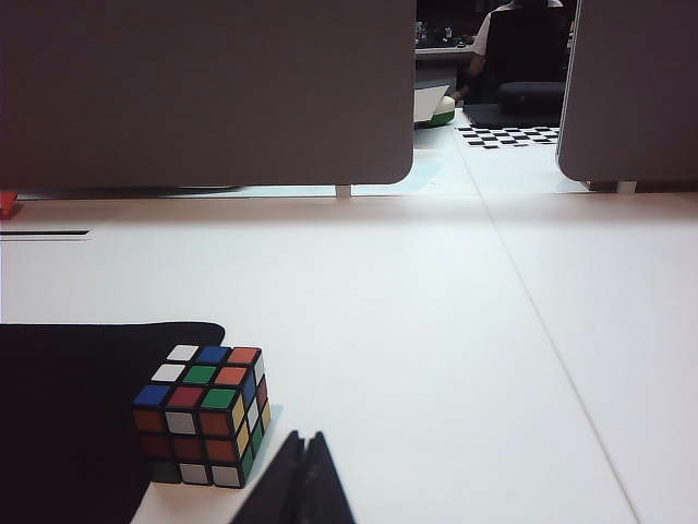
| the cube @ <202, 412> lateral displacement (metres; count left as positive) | 0.075 |
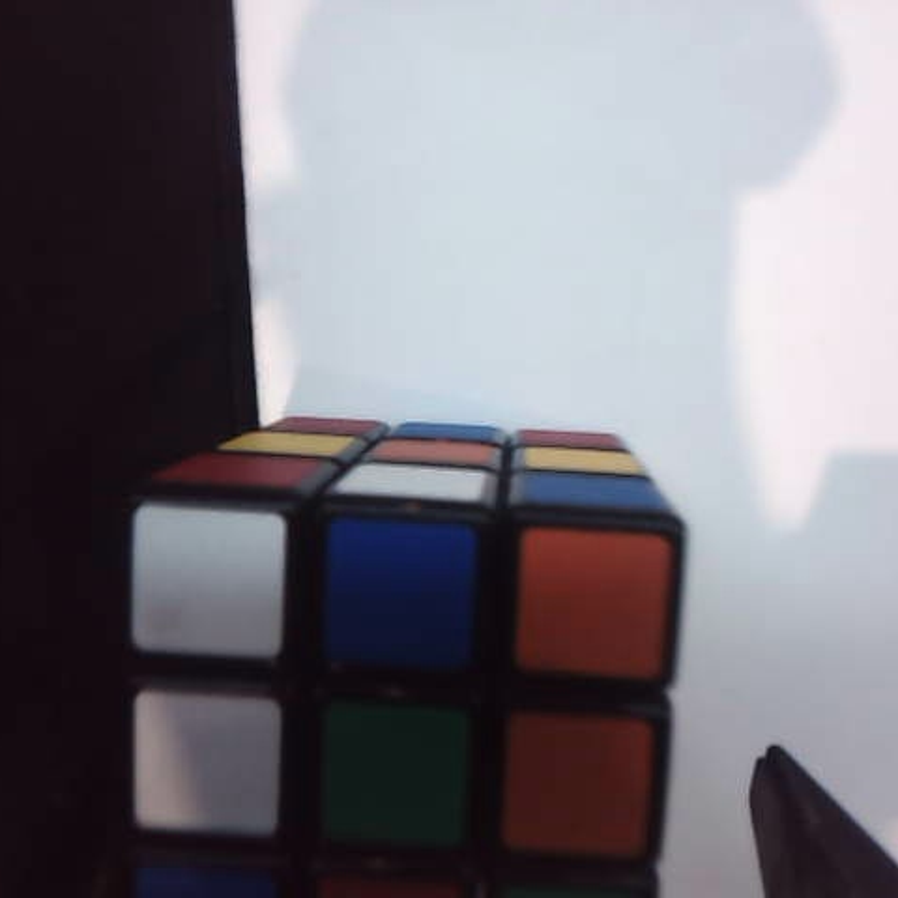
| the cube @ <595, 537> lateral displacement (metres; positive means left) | -0.016 |
